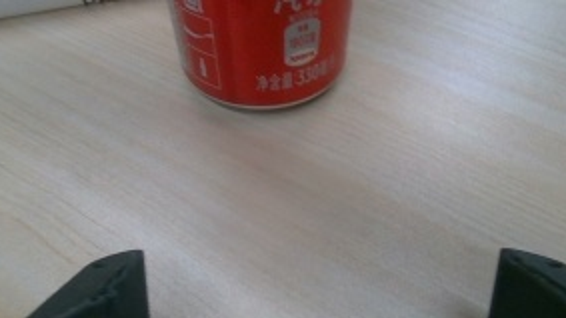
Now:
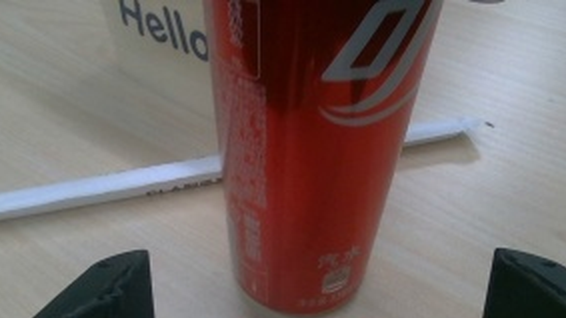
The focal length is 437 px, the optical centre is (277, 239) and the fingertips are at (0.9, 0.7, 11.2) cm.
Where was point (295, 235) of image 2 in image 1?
out of view
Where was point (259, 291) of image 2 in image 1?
[209, 73]
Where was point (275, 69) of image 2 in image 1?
out of view
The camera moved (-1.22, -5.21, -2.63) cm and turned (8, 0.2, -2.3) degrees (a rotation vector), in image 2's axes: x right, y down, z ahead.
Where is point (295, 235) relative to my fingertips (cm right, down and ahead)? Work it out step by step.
In image 1: out of view, so can't triangulate
Depth by eye ≈ 13.6 cm
Right of the camera = (x − centre x) × depth ÷ focal length = (295 − 277) × 13.6 ÷ 437 = 0.6 cm
Down from the camera = (y − centre y) × depth ÷ focal length = (235 − 239) × 13.6 ÷ 437 = -0.1 cm
From the fingertips = (right, down, depth) − fingertips = (0.6, -0.1, 13.6) − (0.9, 0.7, 11.2) = (-0.3, -0.8, 2.4) cm
Between the fingers? no
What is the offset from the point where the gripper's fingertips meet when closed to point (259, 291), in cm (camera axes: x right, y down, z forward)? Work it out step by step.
In image 1: (209, 73)
Lens distortion: small
With the camera's turn undone = (209, 73) rotated by (-8, -0.2, 2.3) degrees = (216, 137)
Shift in y = 137 − 291 = -154 px
Pixels from centre = 137 − 239 = -102 px
Depth = (focal length × move down − pixels from centre × move ahead) ÷ shift = (437 × (-5.21) − (-102) × (-2.63)) ÷ (-154) = (-2276.77 − 268.26) ÷ (-154) = -2545.03 ÷ (-154) = 16.5 cm
Right of the camera = (x − centre x) × depth ÷ focal length = (259 − 277) × 16.5 ÷ 437 = -0.7 cm
Down from the camera = (y − centre y) × depth ÷ focal length = (291 − 239) × 16.5 ÷ 437 = 2.0 cm
From the fingertips = (right, down, depth) − fingertips = (-0.7, 2.0, 16.5) − (0.9, 0.7, 11.2) = (-1.6, 1.3, 5.3) cm
Between the fingers? no
